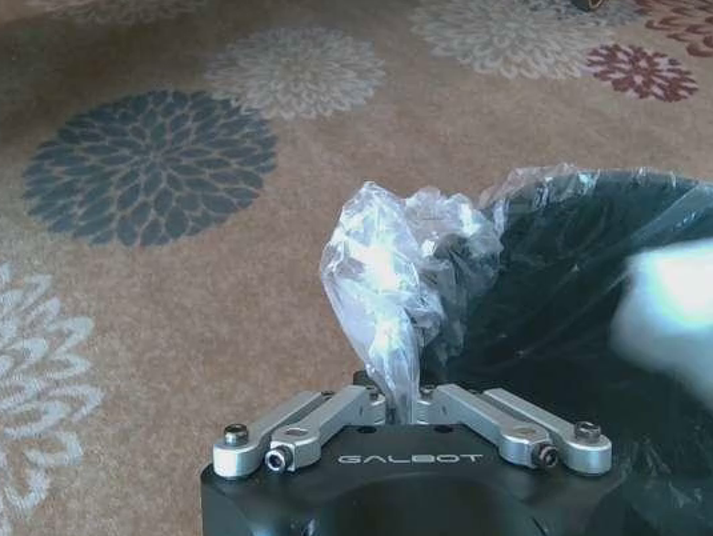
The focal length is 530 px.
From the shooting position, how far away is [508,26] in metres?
1.135

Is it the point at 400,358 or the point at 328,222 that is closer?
the point at 400,358

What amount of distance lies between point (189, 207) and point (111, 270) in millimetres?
139

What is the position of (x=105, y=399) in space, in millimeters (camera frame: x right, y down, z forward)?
(-265, 139, 561)

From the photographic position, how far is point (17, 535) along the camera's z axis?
477mm

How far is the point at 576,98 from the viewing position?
3.151 ft

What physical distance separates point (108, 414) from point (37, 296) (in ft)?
0.647

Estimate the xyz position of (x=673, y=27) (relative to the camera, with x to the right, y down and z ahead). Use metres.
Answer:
(0.719, -0.545, 1.157)

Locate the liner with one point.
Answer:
(399, 259)

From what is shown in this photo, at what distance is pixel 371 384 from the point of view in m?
0.175

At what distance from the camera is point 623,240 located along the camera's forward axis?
226mm

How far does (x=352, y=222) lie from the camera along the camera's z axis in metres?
0.199

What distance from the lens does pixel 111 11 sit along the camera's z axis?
1.124 metres

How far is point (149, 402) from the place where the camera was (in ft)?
1.843

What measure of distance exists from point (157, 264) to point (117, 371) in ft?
0.503

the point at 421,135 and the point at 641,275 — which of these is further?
the point at 421,135

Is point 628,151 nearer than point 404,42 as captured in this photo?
Yes

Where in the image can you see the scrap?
(711, 318)

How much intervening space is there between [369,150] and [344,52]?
1.024 feet
